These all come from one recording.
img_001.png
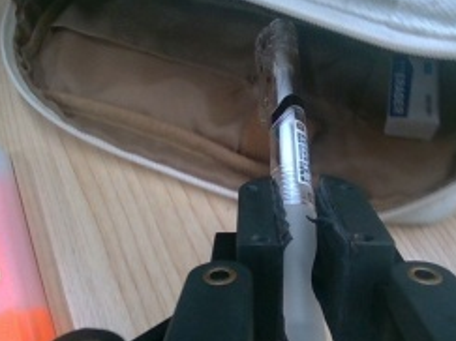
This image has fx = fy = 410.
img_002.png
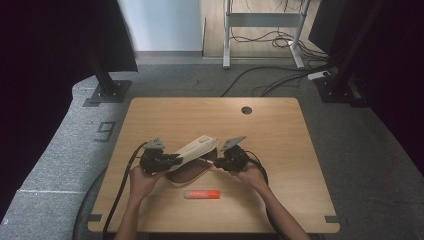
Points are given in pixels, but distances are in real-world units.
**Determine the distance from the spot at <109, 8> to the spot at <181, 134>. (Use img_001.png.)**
Approx. 3.3 inches.

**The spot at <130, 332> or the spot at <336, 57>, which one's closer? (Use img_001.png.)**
The spot at <130, 332>.

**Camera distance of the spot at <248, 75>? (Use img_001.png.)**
Approx. 6.9 inches.

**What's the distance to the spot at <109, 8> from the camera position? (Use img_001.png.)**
Approx. 8.1 inches.

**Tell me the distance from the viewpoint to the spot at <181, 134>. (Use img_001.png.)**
Approx. 6.6 inches.

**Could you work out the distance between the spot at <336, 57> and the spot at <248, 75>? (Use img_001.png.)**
Approx. 1.5 inches.

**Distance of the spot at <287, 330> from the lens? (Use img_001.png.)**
Approx. 3.3 inches.

